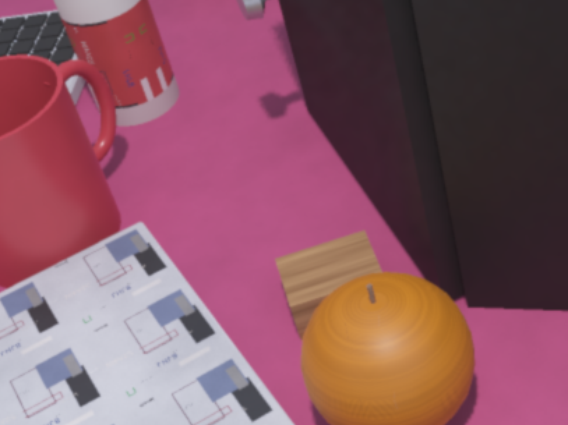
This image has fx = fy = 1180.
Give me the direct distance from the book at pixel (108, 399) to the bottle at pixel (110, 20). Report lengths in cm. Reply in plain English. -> Estimated: 27.4 centimetres.
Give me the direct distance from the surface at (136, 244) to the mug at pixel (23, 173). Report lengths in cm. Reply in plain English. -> Estimated: 7.7 centimetres.
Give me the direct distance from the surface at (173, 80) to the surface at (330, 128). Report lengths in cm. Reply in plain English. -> Estimated: 14.9 centimetres.
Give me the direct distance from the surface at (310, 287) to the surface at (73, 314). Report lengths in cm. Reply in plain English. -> Estimated: 13.6 centimetres.
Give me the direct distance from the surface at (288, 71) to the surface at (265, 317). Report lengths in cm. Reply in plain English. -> Estimated: 23.8 centimetres.
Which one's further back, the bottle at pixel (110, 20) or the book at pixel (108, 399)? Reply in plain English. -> The bottle, by depth.
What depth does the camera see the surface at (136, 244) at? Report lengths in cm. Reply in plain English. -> That's 69.0 centimetres.
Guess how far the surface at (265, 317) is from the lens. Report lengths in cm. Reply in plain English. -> It's roughly 64.5 centimetres from the lens.
